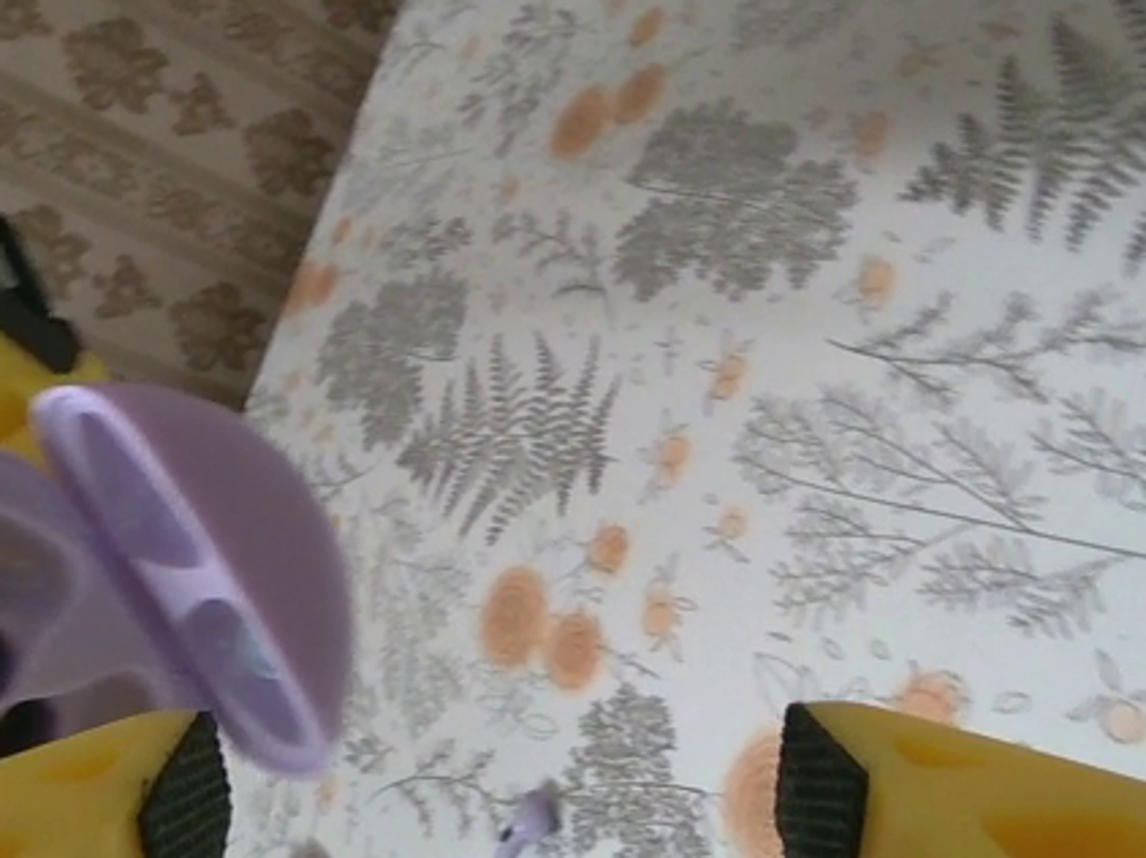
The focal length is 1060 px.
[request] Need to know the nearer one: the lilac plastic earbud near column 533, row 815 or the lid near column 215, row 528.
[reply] the lid
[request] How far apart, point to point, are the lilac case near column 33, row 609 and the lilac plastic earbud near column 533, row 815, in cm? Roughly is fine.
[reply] 30 cm
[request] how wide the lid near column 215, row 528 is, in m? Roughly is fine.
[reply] 0.02 m
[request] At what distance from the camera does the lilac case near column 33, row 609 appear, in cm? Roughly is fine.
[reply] 11 cm
